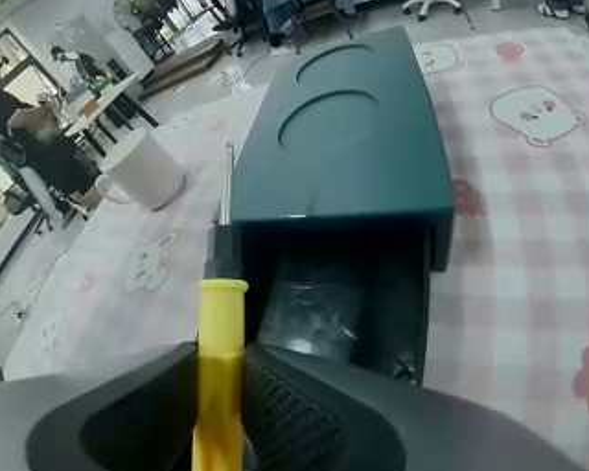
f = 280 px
> Depth estimate for pixel (442, 194), please. Report lengths in cm. No need to be exact. Use a full sentence.
Pixel (442, 194) sits 14 centimetres from the camera.
> What is the distance between pixel (190, 179) and pixel (302, 365), measured point to point, in cm? No need to be exact. Use a full sentence.
Pixel (302, 365) lies at a distance from pixel (190, 179) of about 34 centimetres.
> Along the viewing direction, how far away is pixel (361, 284), in cm? No need to be exact. Use a full sentence.
From the viewpoint of this photo, pixel (361, 284) is 19 centimetres away.
> So which is further, pixel (190, 179) or pixel (302, 365)? Use a full sentence.
Ranking pixel (190, 179) and pixel (302, 365) by depth, the farther comes out as pixel (190, 179).
> What's the camera depth reading for pixel (96, 19), in cm? No need to be exact. Use a full sentence.
The scene depth at pixel (96, 19) is 328 centimetres.
